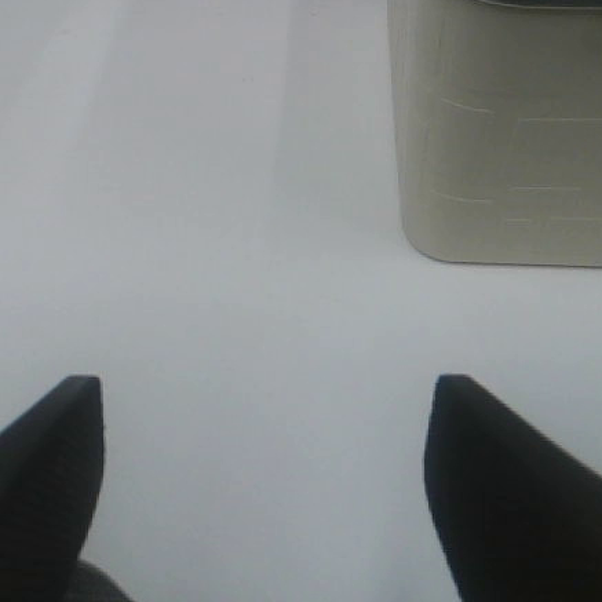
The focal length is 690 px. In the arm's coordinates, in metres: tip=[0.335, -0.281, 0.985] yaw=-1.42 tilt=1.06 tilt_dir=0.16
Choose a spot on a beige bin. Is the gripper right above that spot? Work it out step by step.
Beige bin: pixel (554, 121)
Going straight down, the gripper lands: below the picture
Offset right in the picture ≈ 0.136 m
Offset up in the picture ≈ 0.197 m
Picture right, in the arm's axes = (cos(yaw), sin(yaw)) = (cos(-1.42), sin(-1.42)) = (0.150, -0.989)
Picture up, in the arm's axes = (-sin(yaw), cos(yaw)) = (0.989, 0.150)
Move = offset right × picture right + offset up × picture up = 0.136 × (0.150, -0.989) + 0.197 × (0.989, 0.150) = (0.215, -0.105) m
Goal = tip + move = (0.335, -0.281) + (0.215, -0.105) = (0.550, -0.386) m
Length of the move = √(0.215² + (-0.105)²) = 0.239 m
Lined up (within 0.02 m)? 0.239 ≥ 0.02, so no
